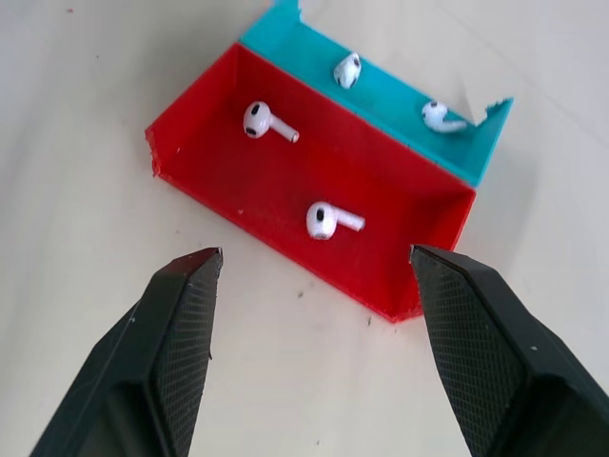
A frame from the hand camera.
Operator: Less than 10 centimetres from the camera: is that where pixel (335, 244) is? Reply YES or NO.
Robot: NO
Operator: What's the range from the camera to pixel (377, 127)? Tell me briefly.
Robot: 27.1 centimetres, roughly.
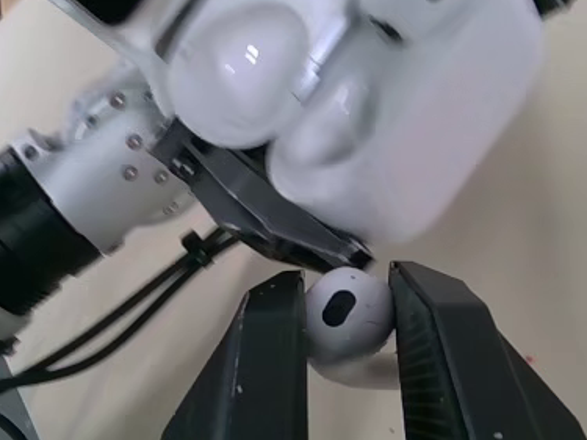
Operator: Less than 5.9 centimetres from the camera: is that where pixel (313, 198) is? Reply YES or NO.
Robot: NO
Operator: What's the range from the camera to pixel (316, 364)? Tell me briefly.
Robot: 9.3 centimetres, roughly.
